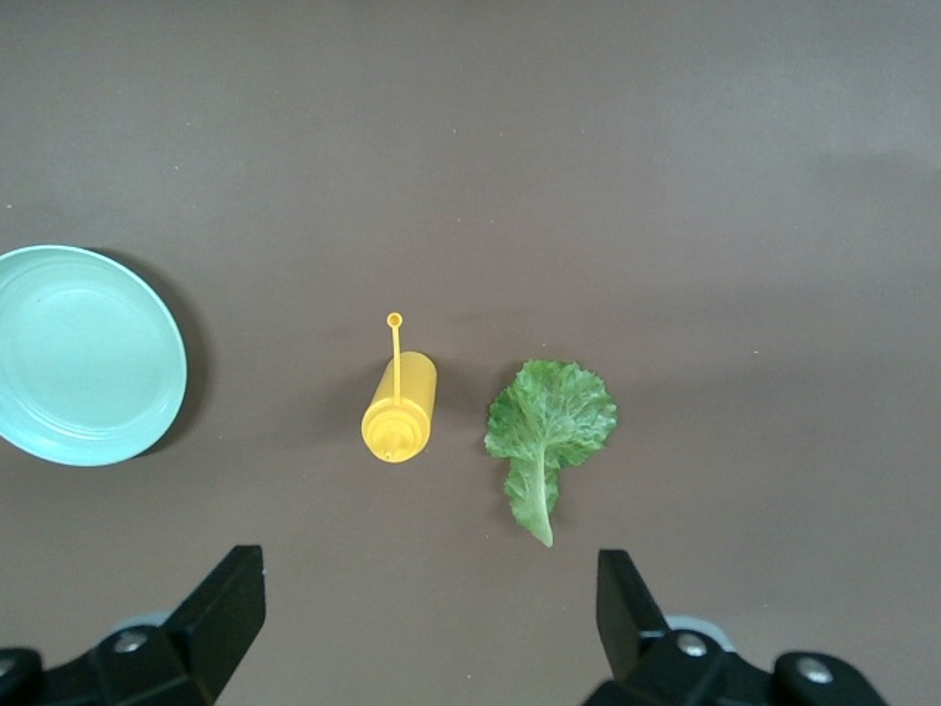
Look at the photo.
Prompt: Splitting the picture with one vertical line so the green lettuce leaf and the yellow squeeze bottle located at (397, 419) land on different sides, which side gets the yellow squeeze bottle located at (397, 419): left or right?
Response: left

Prompt: In a photo editor, should I drag the yellow squeeze bottle located at (397, 419) right or left to bring it horizontally closer to the green lettuce leaf?
Response: right

